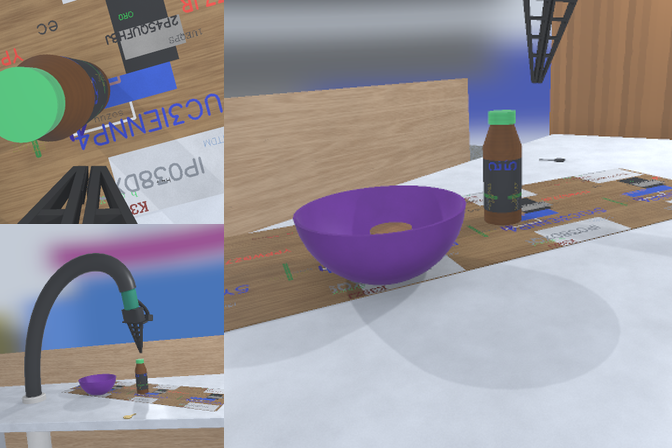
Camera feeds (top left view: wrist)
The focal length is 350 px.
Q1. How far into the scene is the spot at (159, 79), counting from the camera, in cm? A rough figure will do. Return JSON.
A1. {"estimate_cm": 26}

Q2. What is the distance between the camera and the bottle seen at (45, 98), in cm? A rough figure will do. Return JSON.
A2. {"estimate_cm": 14}

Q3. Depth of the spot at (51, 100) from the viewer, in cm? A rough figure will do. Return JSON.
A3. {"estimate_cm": 14}

